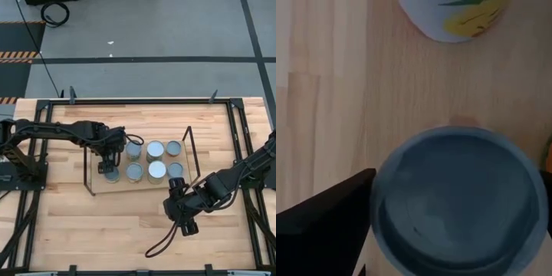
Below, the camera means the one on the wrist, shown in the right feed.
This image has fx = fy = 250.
Operator: How distant is the grey lid located at (459, 203) from the gripper fingertips?
Robot: 1.2 cm.
